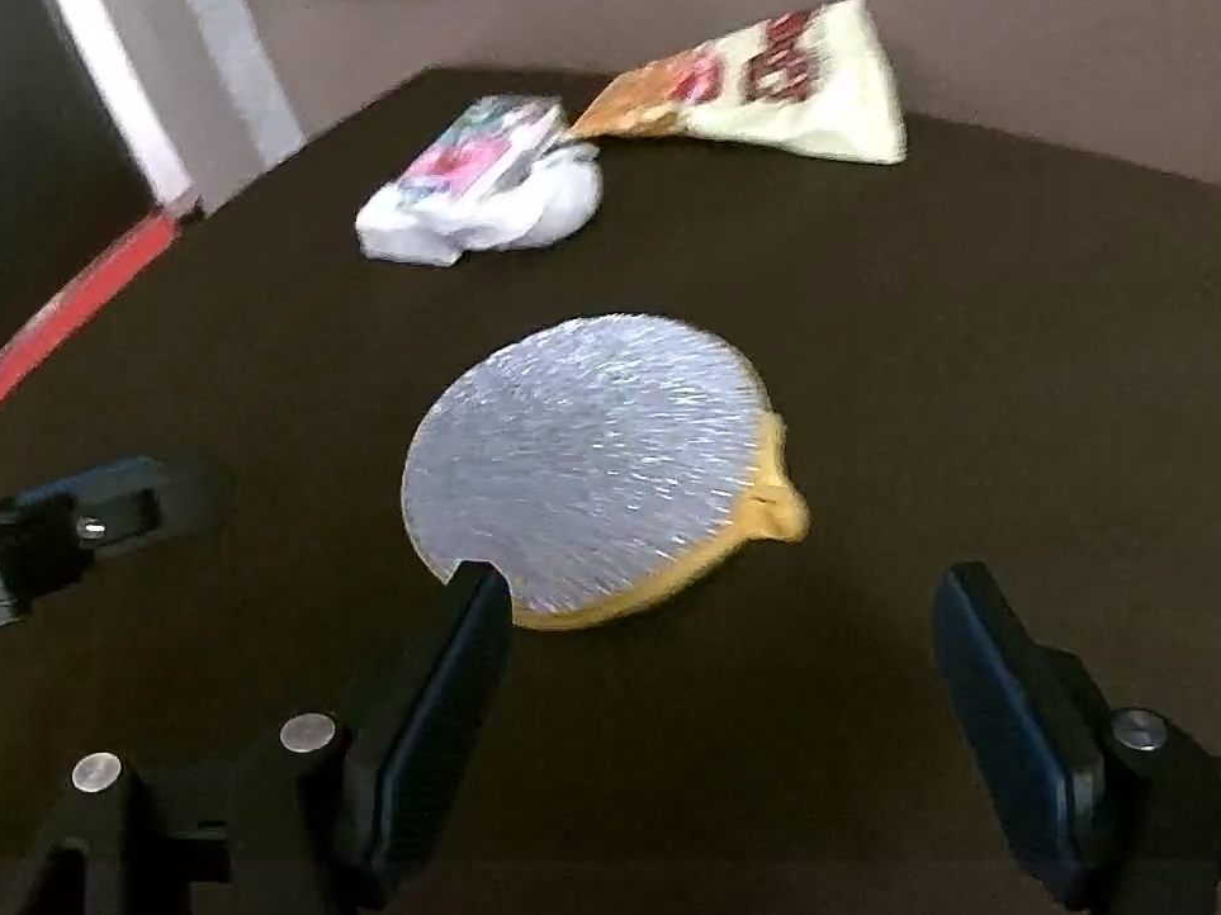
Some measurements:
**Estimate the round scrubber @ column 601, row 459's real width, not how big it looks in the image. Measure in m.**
0.103

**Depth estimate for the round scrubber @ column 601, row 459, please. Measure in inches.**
8.1

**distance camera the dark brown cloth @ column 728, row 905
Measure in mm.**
131

